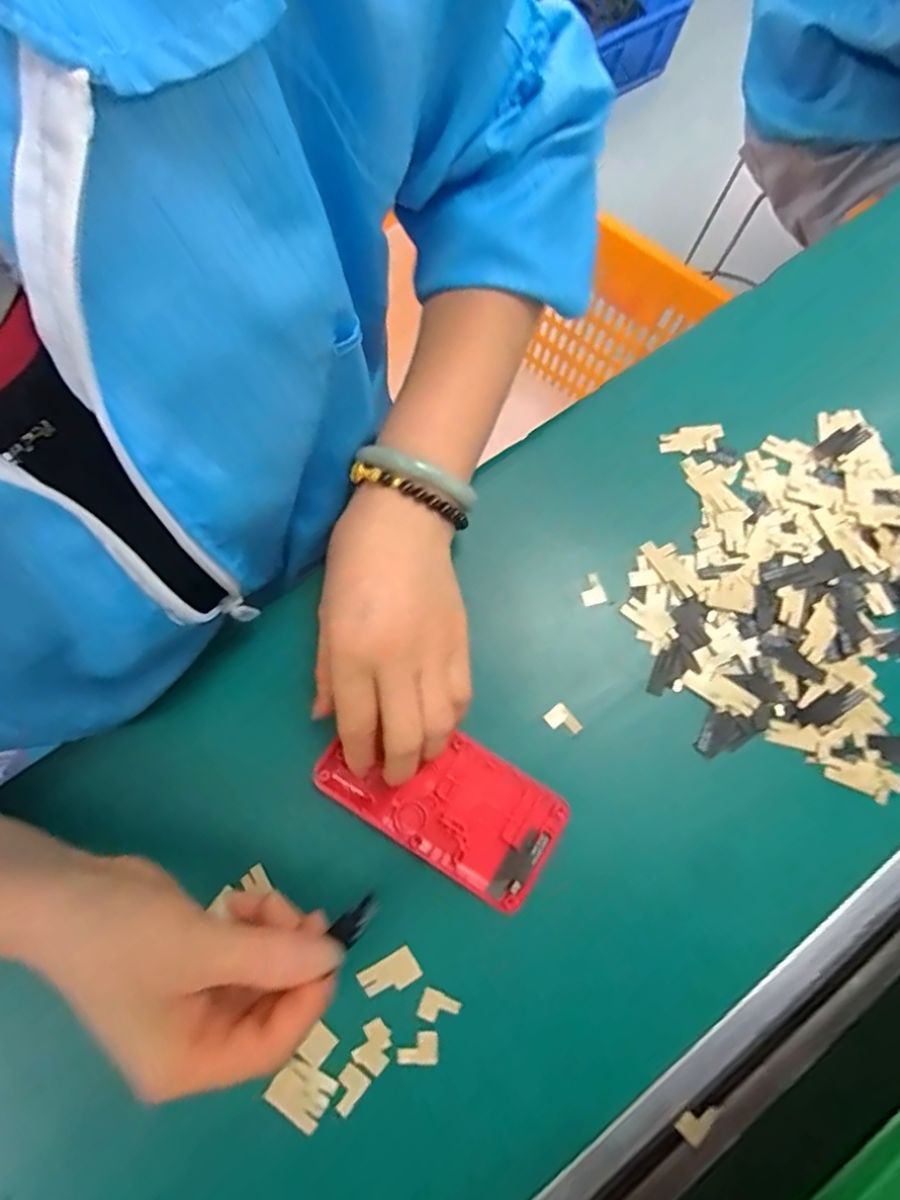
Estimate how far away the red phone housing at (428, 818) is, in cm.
31.9
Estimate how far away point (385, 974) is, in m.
0.299
